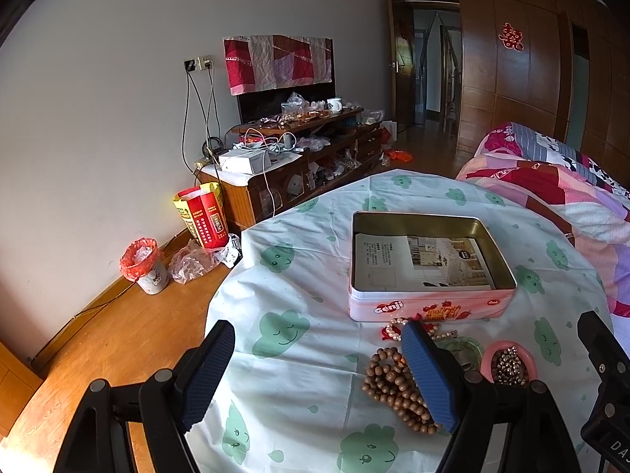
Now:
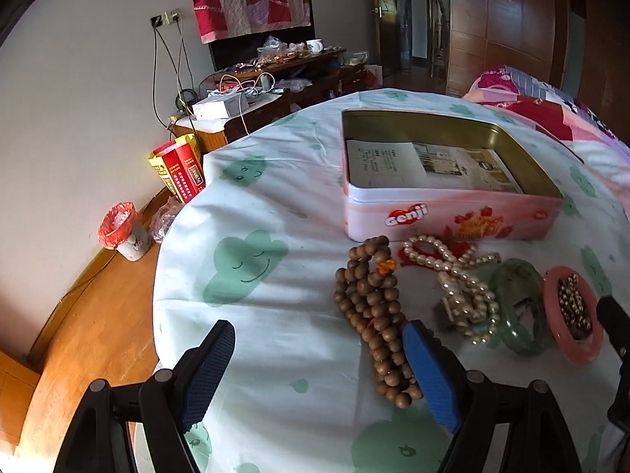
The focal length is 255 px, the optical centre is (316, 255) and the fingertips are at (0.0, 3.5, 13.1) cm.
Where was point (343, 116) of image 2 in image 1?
[354, 215]
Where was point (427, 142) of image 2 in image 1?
[419, 235]
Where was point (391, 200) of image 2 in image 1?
[379, 299]
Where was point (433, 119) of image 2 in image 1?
[425, 218]
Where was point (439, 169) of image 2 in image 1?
[424, 261]
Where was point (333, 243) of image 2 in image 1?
[340, 322]
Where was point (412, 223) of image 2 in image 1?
[393, 311]
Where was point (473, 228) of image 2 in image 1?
[437, 314]
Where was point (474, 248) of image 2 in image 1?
[436, 328]
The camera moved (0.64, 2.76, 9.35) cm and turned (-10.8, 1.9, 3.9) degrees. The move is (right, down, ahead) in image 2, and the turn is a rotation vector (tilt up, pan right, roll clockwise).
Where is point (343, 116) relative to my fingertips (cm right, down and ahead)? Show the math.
In image 1: (354, 215)
Lens distortion: too large to triangulate
Estimated depth ≈ 23.8 cm
Right of the camera ≈ 2.8 cm
Down from the camera ≈ -14.5 cm
From the fingertips = (right, down, depth) - fingertips = (2.8, -14.5, 23.8) - (0.0, 3.5, 13.1) = (2.8, -18.0, 10.7) cm
Between the fingers? no
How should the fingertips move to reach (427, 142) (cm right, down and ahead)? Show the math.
In image 1: (419, 235)
Lens distortion: too large to triangulate
Estimated depth ≈ 26.6 cm
Right of the camera ≈ 13.4 cm
Down from the camera ≈ -13.6 cm
From the fingertips = (right, down, depth) - fingertips = (13.4, -13.6, 26.6) - (0.0, 3.5, 13.1) = (13.4, -17.1, 13.5) cm
Between the fingers? no
